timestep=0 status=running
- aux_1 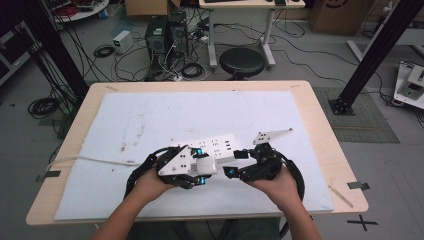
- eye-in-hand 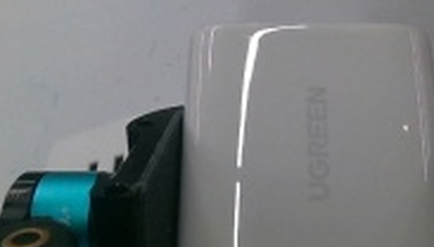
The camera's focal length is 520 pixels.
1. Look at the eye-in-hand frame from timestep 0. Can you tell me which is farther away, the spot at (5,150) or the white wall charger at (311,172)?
spot at (5,150)
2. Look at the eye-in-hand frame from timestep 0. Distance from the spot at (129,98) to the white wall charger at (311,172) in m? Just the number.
0.259
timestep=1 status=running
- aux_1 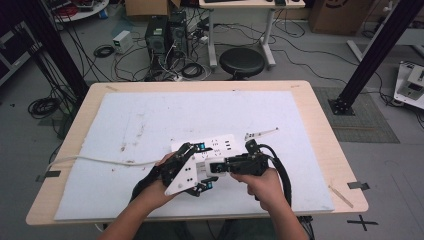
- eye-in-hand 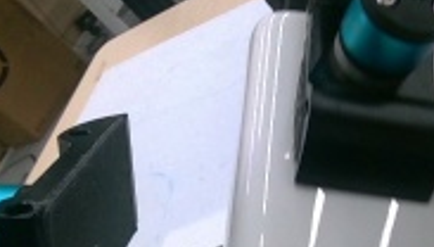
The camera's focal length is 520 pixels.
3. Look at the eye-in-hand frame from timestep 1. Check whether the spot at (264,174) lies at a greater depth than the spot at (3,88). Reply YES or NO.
NO
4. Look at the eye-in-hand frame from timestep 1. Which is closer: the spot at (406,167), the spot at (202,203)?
spot at (406,167)
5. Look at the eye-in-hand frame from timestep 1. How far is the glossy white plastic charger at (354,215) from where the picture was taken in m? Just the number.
0.104
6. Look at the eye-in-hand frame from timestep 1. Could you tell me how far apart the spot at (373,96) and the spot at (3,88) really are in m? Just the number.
2.774
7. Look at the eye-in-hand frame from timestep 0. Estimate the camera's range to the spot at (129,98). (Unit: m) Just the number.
0.327
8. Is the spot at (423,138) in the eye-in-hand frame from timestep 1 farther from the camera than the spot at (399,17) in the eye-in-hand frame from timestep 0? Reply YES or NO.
NO
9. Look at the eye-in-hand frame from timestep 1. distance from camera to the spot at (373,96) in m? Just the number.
0.100
